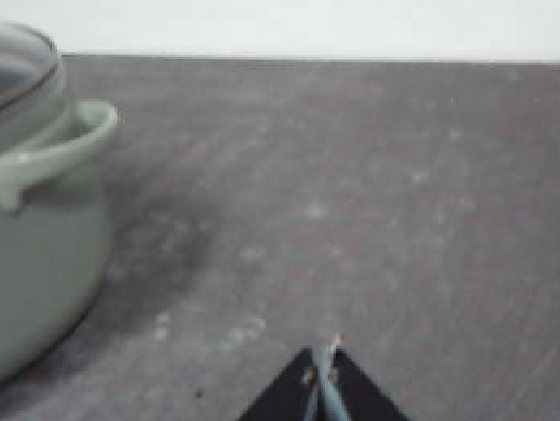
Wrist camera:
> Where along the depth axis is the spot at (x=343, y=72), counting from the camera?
75.6 cm
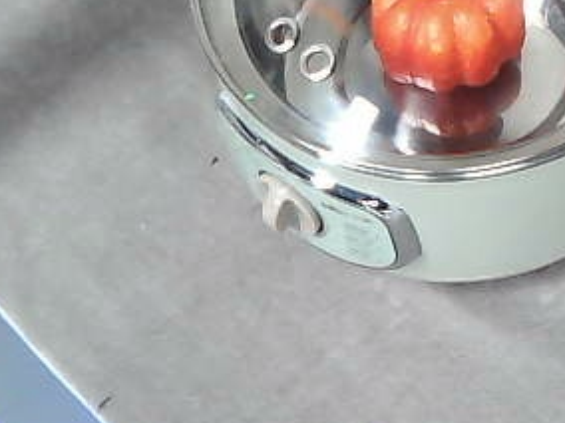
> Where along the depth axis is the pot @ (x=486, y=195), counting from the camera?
37.5 cm
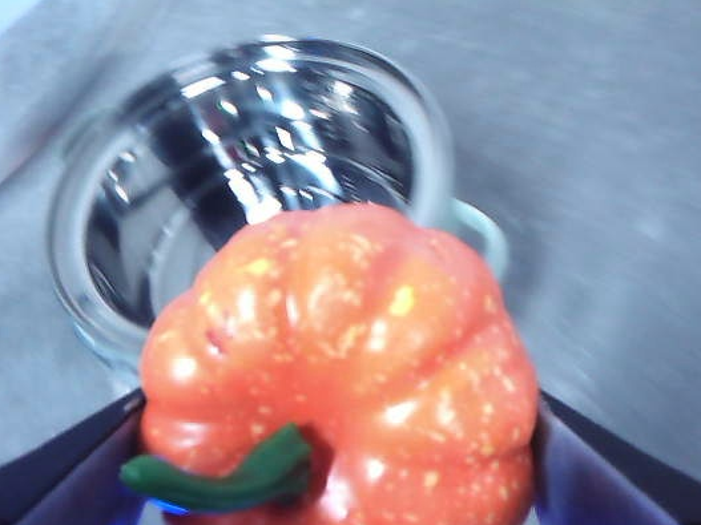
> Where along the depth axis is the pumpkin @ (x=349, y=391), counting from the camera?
9.4 cm
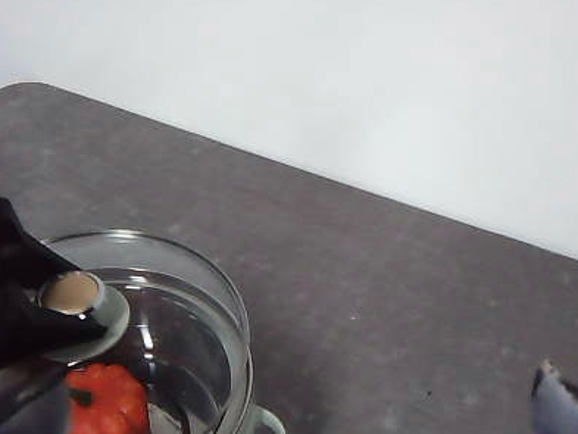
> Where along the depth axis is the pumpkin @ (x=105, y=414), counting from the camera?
48.5 cm
